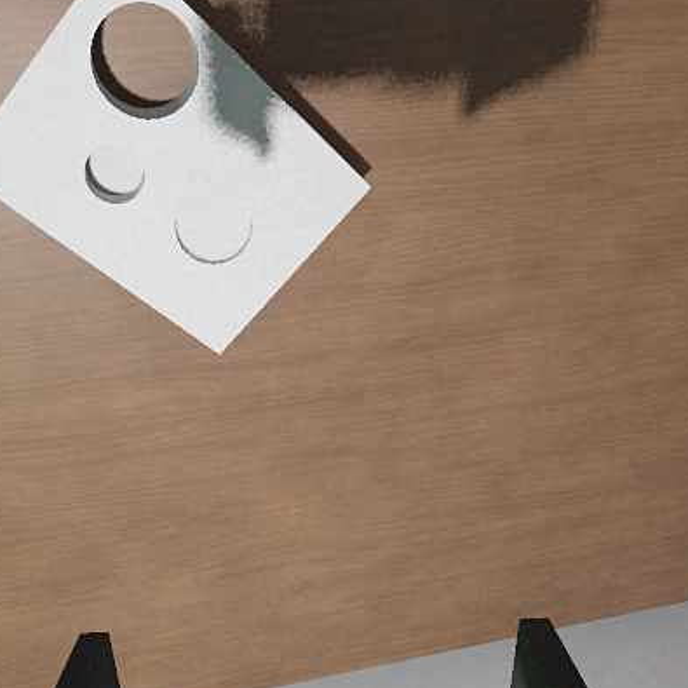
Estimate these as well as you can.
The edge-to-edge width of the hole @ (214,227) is 4 centimetres.
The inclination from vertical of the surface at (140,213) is 90°.
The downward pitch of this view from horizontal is 59°.
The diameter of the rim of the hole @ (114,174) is 3 centimetres.
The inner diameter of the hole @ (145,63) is 5 centimetres.
